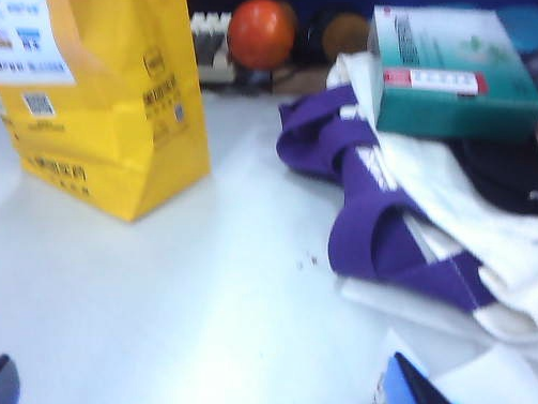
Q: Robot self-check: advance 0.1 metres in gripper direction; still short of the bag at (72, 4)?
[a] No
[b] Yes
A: [b] Yes
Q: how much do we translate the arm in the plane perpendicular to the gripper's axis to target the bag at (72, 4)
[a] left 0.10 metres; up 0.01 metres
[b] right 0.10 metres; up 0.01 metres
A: [a] left 0.10 metres; up 0.01 metres
